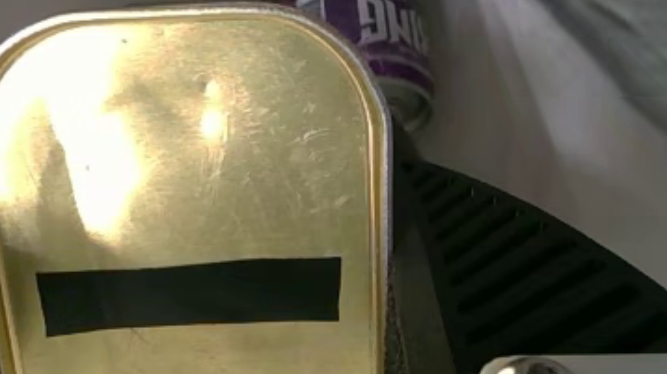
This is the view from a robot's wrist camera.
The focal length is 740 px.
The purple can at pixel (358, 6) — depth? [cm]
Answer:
Around 25.3cm
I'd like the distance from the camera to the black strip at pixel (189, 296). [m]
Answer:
Around 0.097m
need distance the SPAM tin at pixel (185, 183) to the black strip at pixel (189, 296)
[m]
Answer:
Around 0.015m
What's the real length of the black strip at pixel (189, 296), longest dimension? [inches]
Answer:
Around 1.6in
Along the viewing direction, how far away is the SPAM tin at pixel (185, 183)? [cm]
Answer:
Around 9.4cm
